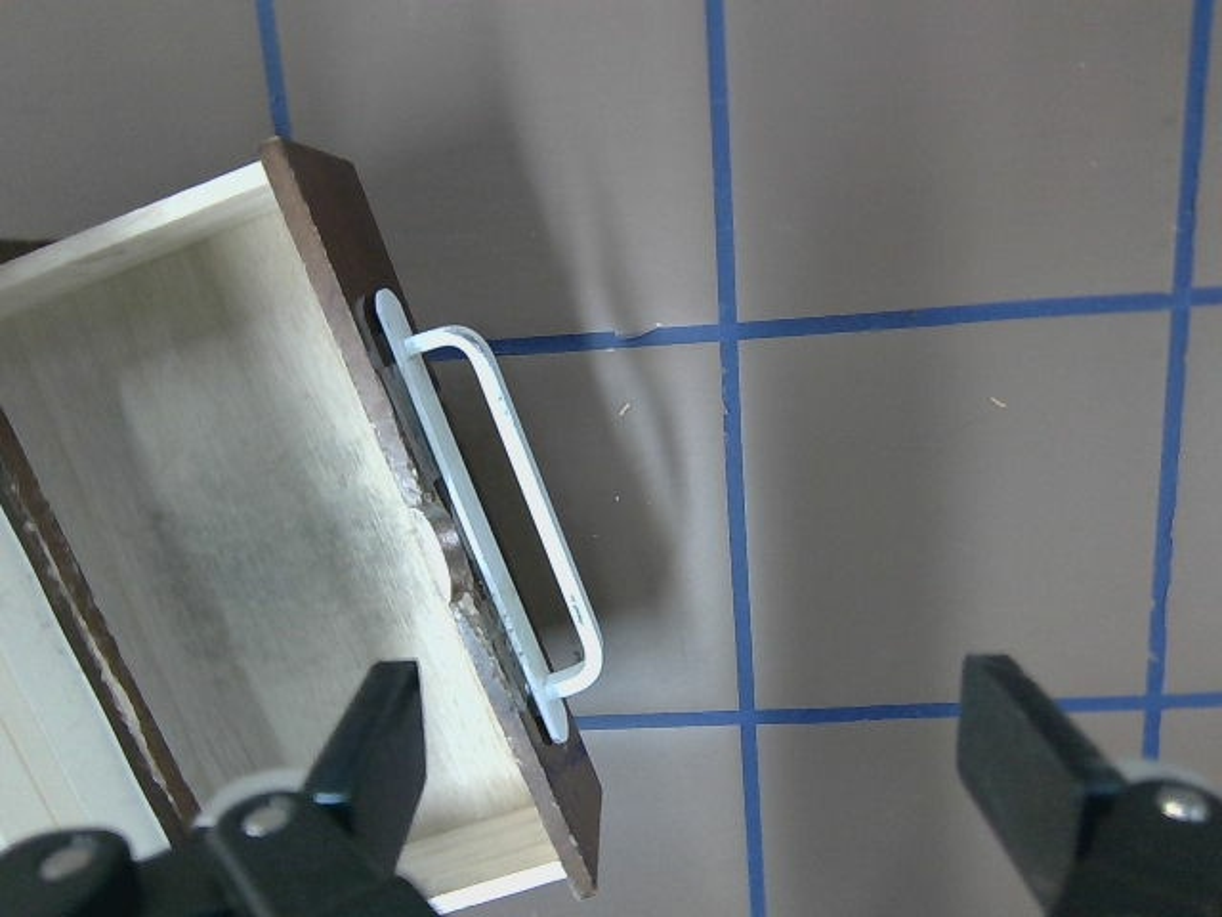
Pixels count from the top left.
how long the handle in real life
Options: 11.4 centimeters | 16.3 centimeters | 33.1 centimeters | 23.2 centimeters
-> 16.3 centimeters
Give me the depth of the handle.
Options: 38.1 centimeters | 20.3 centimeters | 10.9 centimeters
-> 38.1 centimeters
